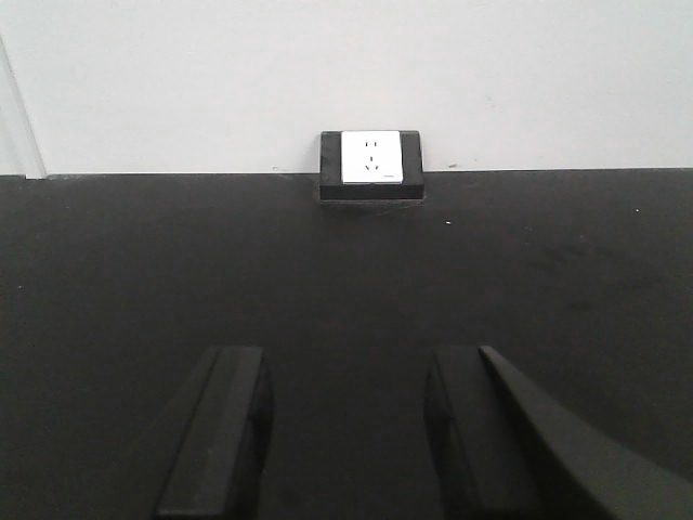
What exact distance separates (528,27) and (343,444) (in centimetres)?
57.6

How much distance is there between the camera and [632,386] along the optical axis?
46.9 cm

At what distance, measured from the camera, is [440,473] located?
101 millimetres

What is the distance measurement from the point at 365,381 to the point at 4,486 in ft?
0.931

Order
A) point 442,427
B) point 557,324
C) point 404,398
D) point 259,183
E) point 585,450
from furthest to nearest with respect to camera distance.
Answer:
1. point 259,183
2. point 557,324
3. point 404,398
4. point 442,427
5. point 585,450

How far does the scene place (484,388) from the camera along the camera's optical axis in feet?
0.324

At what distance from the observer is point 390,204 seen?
0.733 m

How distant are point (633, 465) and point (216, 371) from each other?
7.2cm

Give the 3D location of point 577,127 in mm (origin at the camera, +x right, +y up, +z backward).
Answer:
(336, 168, -780)

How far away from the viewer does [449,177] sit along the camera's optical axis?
2.615 ft

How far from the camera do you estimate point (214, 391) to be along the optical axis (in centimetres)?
9.8

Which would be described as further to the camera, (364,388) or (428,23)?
(428,23)

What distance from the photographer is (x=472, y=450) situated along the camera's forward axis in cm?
8.5

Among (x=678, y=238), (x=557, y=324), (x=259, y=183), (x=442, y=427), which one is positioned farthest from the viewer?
(x=259, y=183)

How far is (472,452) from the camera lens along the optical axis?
85 millimetres

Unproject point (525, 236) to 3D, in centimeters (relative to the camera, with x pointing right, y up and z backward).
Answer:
(22.3, 0.8, -66.5)

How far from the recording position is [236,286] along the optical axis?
586 mm

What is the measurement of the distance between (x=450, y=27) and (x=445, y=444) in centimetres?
69.6

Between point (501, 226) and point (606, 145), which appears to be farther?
point (606, 145)

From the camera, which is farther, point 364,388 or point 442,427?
point 364,388

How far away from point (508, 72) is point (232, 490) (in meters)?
0.750

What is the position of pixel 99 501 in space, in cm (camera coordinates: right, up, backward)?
(-3.2, -3.4, -7.0)
